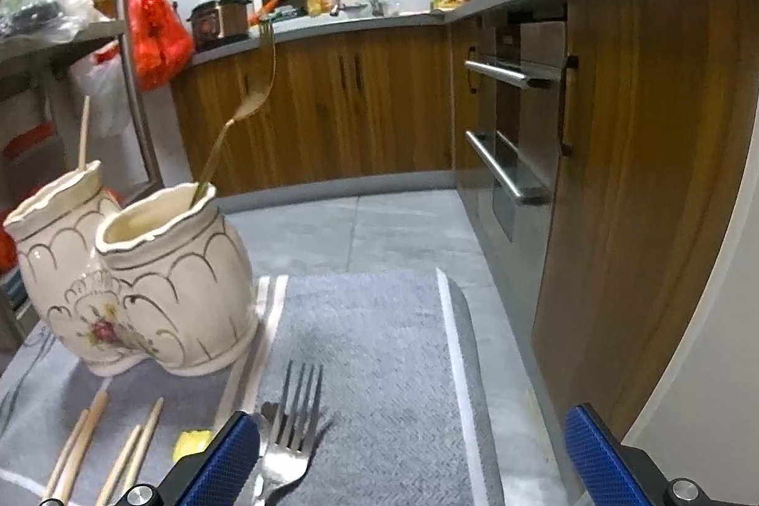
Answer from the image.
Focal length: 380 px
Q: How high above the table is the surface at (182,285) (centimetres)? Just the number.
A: 6.5
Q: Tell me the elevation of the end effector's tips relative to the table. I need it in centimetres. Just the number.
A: 4.8
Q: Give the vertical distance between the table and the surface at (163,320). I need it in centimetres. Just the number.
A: 5.2
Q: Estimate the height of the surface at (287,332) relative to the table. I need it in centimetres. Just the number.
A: 0.0
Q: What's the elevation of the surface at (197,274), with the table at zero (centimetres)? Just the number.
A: 6.6
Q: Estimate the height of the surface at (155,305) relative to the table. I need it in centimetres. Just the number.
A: 6.2
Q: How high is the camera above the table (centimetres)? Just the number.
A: 15.9
